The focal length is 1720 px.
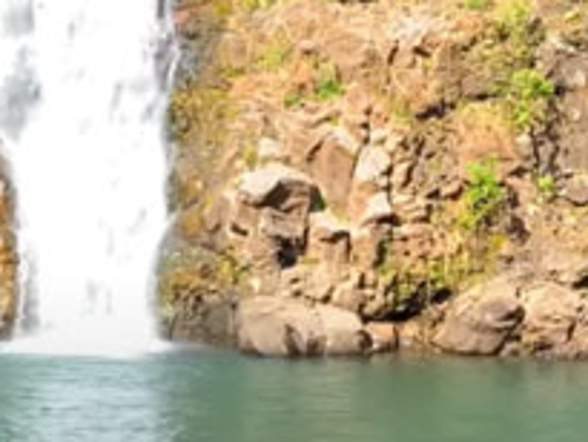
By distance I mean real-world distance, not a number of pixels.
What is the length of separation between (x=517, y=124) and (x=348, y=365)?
370 centimetres

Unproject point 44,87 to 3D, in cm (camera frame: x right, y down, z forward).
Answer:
(-331, -177, 2263)

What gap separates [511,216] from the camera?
2032 centimetres

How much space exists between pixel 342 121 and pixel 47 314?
435 cm

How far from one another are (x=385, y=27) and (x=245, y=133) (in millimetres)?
2194

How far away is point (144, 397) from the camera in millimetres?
17007

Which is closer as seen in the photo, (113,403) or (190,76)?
(113,403)

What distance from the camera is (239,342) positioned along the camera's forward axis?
19.9 meters

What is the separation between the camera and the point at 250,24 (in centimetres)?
2263

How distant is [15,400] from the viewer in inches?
661

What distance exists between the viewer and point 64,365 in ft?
62.3

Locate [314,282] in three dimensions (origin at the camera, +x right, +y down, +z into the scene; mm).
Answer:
(227, 710, 20094)

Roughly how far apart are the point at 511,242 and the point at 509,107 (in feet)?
5.31

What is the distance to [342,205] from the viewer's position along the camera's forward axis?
805 inches

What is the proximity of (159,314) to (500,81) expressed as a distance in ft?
16.3

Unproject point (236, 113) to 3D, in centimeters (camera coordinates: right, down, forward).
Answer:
(-73, -137, 2185)

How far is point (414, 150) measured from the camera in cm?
2051

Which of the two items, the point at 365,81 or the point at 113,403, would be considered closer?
the point at 113,403

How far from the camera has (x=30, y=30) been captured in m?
23.0

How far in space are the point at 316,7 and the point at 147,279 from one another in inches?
168
